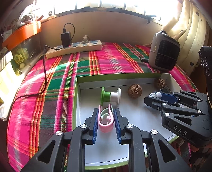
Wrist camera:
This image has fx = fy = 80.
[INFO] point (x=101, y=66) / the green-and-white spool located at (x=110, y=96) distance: 13 centimeters
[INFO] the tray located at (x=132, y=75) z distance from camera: 16 centimeters
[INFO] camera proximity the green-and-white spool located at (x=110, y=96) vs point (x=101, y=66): the green-and-white spool located at (x=110, y=96)
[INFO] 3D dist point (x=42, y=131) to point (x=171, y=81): 33 centimeters
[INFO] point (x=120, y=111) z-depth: 14 centimeters
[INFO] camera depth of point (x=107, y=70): 22 centimeters
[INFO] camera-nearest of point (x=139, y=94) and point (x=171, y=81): point (x=139, y=94)
